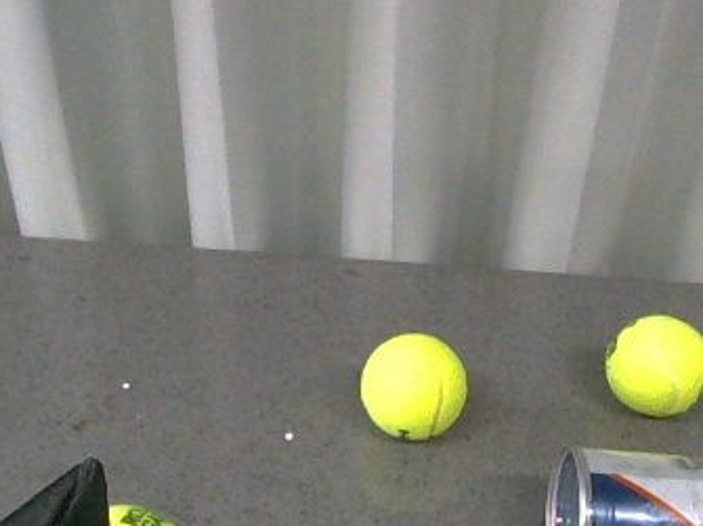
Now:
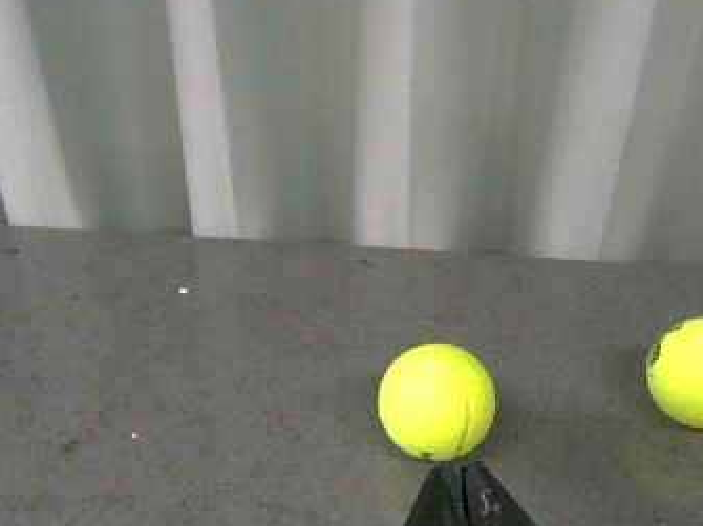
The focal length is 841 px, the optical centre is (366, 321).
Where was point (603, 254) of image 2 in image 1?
[571, 267]
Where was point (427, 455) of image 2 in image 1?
[404, 434]
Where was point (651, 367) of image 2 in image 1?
[609, 360]
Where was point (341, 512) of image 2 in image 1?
[325, 483]
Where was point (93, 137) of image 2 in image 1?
[102, 154]
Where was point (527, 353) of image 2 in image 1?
[499, 351]
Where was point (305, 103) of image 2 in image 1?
[297, 125]
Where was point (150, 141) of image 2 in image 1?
[154, 159]
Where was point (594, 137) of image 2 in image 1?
[561, 157]
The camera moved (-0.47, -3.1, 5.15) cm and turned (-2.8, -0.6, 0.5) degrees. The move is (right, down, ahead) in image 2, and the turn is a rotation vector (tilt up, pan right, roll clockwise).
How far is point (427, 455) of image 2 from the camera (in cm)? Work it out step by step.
Match in image 1: (404, 434)
Lens distortion: small
Without the rotation = (404, 434) rotated by (2.8, 0.6, -0.5) degrees = (413, 392)
Parallax in y = 392 − 455 = -63 px
Pixels from centre = 392 − 321 = 71 px
Depth = (focal length × move down − pixels from centre × move ahead) / parallax = (841 × (-3.1) − 71 × 5.15) / (-63) = (-2607.1 − 365.65) / (-63) = -2972.75 / (-63) = 47.2 cm
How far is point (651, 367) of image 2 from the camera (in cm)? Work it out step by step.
Match in image 1: (609, 360)
Lens distortion: small
Without the rotation = (609, 360) rotated by (2.8, 0.6, -0.5) degrees = (618, 317)
Parallax in y = 317 − 367 = -50 px
Pixels from centre = 317 − 321 = -4 px
Depth = (focal length × move down − pixels from centre × move ahead) / parallax = (841 × (-3.1) − (-4) × 5.15) / (-50) = (-2607.1 − (-20.6)) / (-50) = -2586.5 / (-50) = 51.7 cm
